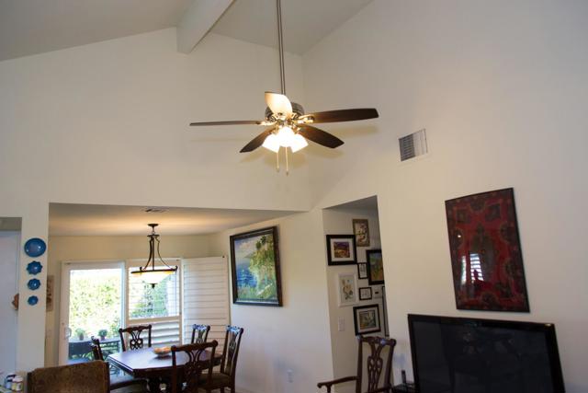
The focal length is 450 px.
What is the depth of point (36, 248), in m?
3.74
